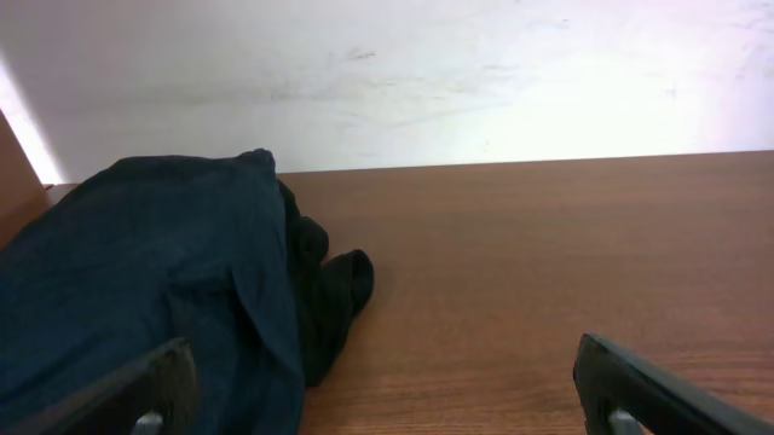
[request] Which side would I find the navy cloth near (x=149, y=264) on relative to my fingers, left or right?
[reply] Left
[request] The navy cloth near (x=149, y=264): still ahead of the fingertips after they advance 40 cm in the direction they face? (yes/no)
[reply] No
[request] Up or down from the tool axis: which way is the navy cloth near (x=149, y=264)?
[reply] Down
